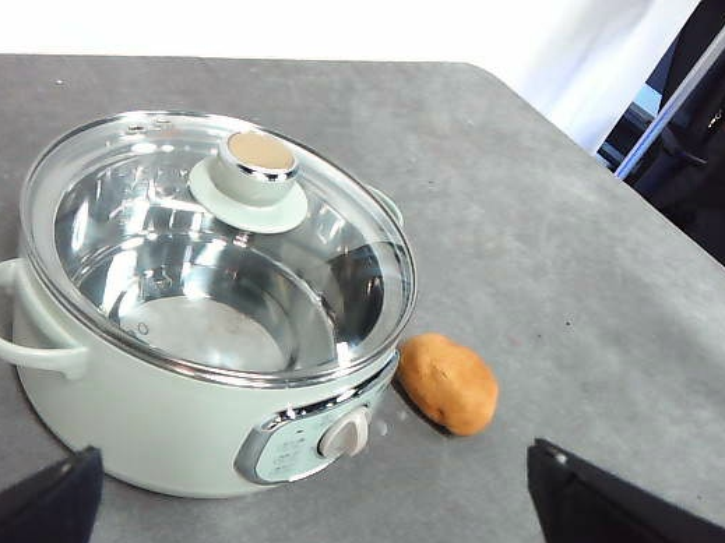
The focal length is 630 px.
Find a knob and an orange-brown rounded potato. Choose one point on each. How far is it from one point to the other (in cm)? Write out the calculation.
Knob: at (344, 439), depth ≈ 37.2 cm
Orange-brown rounded potato: at (450, 383), depth ≈ 49.9 cm
Difference in the image plane ≈ 9.2 cm
Depth difference = 49.9 − 37.2 = 12.7 cm
Total distance = √(difference in the image plane² + depth difference²) = √(9.2² + 12.7²) = 15.7 cm
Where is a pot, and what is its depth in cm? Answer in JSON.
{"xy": [211, 282], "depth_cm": 50.5}
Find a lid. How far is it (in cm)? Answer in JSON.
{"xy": [143, 215], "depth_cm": 44.3}
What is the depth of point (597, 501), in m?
0.106
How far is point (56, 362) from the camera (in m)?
0.312
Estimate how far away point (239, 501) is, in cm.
42.2
